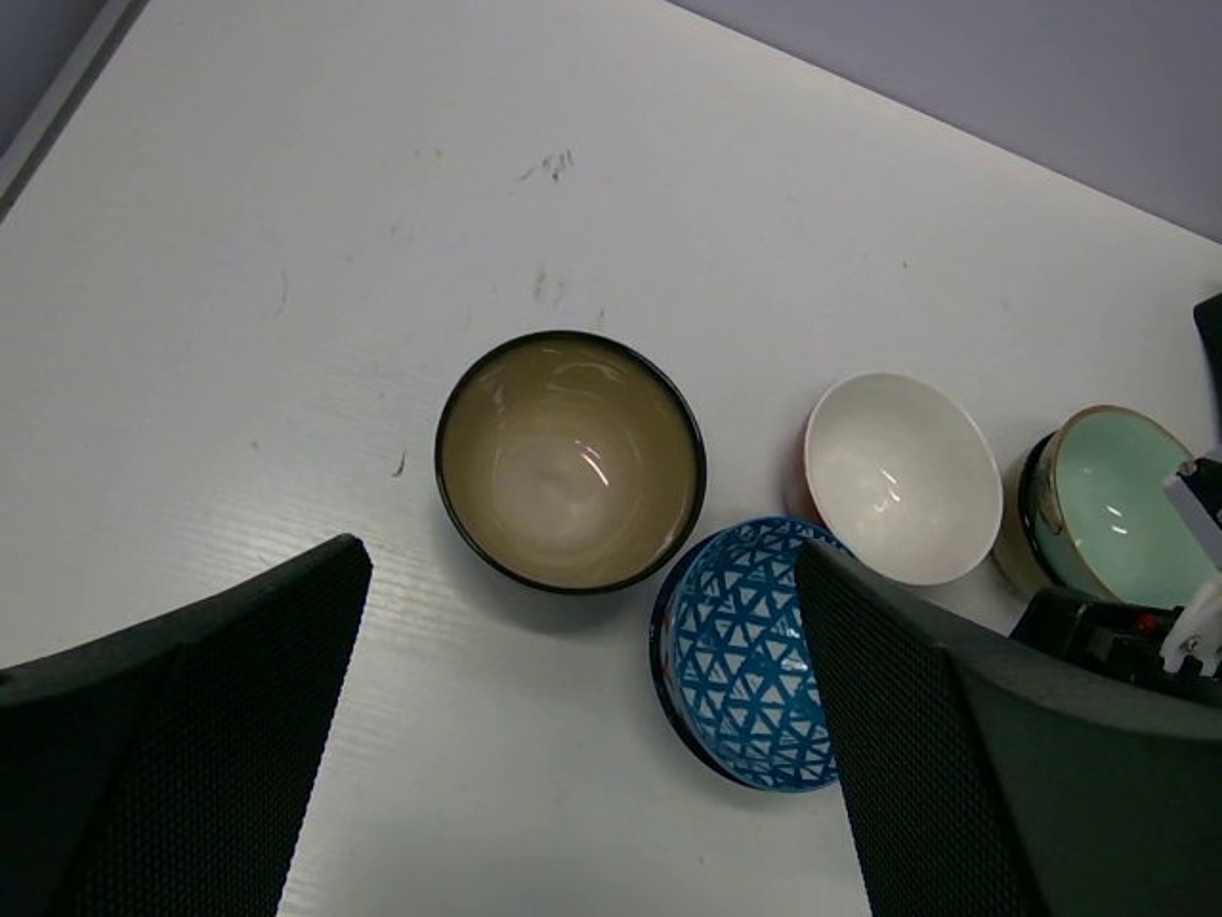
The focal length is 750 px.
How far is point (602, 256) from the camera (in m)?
0.45
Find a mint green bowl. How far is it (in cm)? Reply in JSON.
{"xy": [1114, 539], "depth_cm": 43.3}
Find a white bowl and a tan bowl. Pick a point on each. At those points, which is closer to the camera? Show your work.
White bowl: at (902, 469), depth ≈ 43.0 cm
Tan bowl: at (569, 447), depth ≈ 38.4 cm
Compare the depths: 38.4 < 43.0
Answer: tan bowl
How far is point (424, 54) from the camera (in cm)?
46.2
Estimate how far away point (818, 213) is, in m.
0.50
